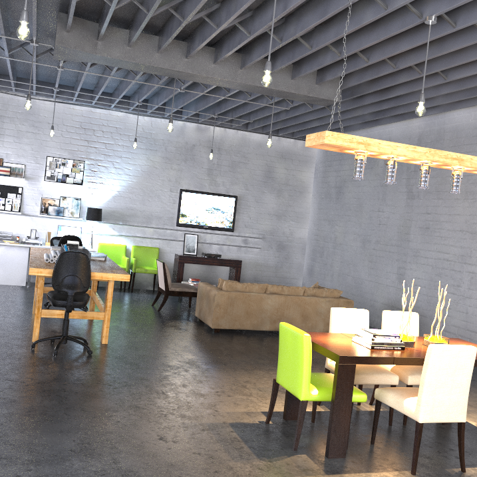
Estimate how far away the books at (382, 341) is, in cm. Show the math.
Opposite edges: (352, 340), (405, 345)
Actual size ≈ 44.4 cm
Size in pixels = sqrt((405 - 352)^2 + (345 - 340)^2) = 53 px
Focal length ≈ 590 px
Depth = focal length * actual size / size in pixels = 590 * 44.4 / 53 = 494.3 cm
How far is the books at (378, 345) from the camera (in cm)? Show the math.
Opposite edges: (352, 340), (404, 348)
Actual size ≈ 44.7 cm
Size in pixels = sqrt((404 - 352)^2 + (348 - 340)^2) = 53 px
Depth = focal length * actual size / size in pixels = 590 * 44.7 / 53 = 497.6 cm
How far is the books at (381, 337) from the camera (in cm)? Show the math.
Opposite edges: (354, 334), (401, 340)
Actual size ≈ 39.3 cm
Size in pixels = sqrt((401 - 354)^2 + (340 - 334)^2) = 47 px
Depth = focal length * actual size / size in pixels = 590 * 39.3 / 47 = 493.3 cm
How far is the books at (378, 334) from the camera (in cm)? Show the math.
Opposite edges: (357, 332), (400, 335)
Actual size ≈ 35.6 cm
Size in pixels = sqrt((400 - 357)^2 + (335 - 332)^2) = 43 px
Depth = focal length * actual size / size in pixels = 590 * 35.6 / 43 = 488.5 cm
